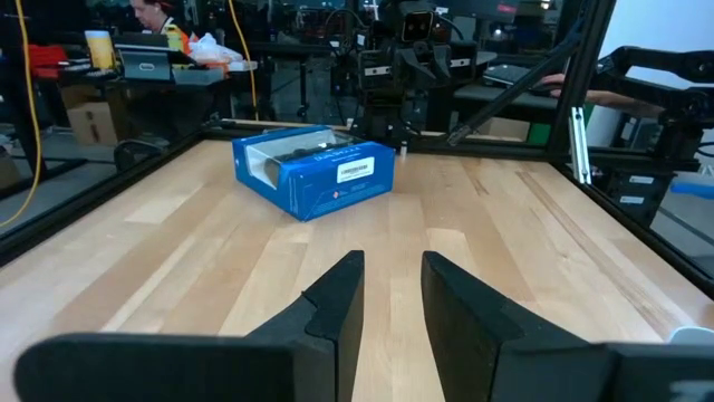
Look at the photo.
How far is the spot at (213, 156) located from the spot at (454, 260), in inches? My estimate is 19.0 in.
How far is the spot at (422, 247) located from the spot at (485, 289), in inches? My estimate is 14.1 in.
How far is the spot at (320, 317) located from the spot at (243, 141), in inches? My estimate is 20.5 in.
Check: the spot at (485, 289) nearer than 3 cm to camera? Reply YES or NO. NO
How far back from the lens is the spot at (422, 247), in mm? Around 432 mm.
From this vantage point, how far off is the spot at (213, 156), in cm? 66.9 cm.
